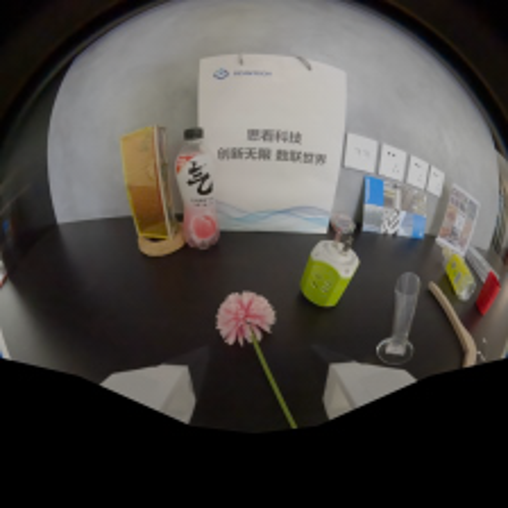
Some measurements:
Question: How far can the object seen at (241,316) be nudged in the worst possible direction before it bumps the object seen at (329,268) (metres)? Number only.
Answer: 0.055

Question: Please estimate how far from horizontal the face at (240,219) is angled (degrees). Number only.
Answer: 86

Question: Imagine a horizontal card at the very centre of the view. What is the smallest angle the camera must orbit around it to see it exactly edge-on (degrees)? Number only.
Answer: 35

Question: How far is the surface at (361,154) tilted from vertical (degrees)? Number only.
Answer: 2

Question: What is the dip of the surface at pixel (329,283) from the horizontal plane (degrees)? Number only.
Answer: 88

